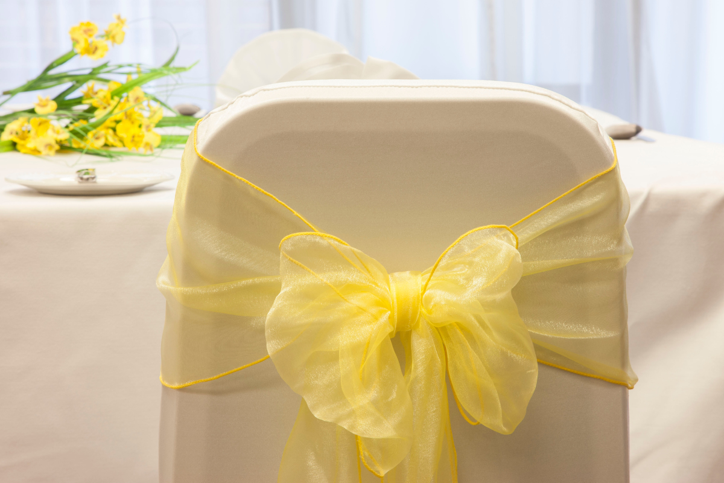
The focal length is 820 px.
The camera sees the white plate seen at [90, 188] at a depth of 88 cm.
The white plate seen at [90, 188] lies at a distance from the surface at [260, 305] of about 34 cm.
From the surface at [581, 363] to the surface at [410, 168] it is 21 cm.
Relative to the camera, the surface at [331, 166] sits at a depth of 61 cm.
The surface at [260, 305] is at a depth of 64 cm.
